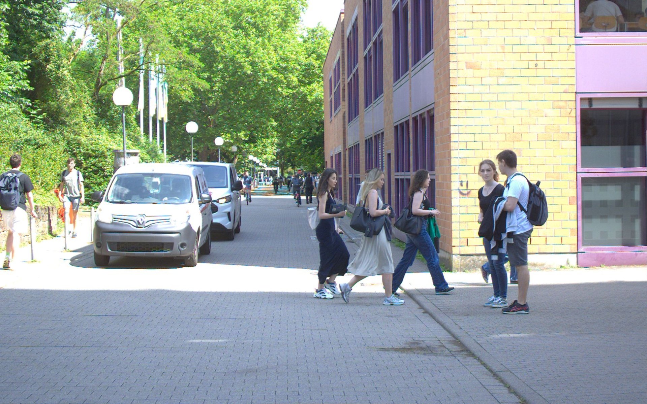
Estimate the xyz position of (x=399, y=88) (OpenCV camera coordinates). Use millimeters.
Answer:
(1974, -2760, 29318)

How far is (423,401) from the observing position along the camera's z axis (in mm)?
7994

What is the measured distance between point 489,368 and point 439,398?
1.42 metres

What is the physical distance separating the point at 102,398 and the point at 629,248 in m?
12.3

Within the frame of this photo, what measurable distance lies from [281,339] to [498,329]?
2.20 m

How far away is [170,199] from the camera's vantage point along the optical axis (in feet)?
70.7

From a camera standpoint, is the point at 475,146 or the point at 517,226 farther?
the point at 475,146

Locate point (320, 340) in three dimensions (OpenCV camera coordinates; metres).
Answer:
(-0.01, 1.36, 11.05)

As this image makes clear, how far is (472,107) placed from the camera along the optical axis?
59.6 ft

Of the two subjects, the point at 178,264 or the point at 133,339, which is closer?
the point at 133,339

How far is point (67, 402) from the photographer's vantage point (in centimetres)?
775

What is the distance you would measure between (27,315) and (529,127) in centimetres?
886

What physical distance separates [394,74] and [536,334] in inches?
943

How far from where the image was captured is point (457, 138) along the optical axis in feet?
60.9

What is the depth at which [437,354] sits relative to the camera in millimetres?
10257

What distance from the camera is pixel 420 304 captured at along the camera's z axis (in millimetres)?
14302

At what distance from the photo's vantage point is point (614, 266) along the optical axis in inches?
719

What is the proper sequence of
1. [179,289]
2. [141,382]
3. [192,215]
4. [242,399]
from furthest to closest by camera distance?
1. [192,215]
2. [179,289]
3. [141,382]
4. [242,399]

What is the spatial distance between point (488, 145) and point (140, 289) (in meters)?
6.05

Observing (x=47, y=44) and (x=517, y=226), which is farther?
(x=47, y=44)

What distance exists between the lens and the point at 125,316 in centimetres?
1273

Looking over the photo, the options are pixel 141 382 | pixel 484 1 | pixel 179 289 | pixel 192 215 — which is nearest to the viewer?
pixel 141 382

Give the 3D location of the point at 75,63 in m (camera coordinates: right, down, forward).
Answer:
(-10.35, -5.61, 48.61)
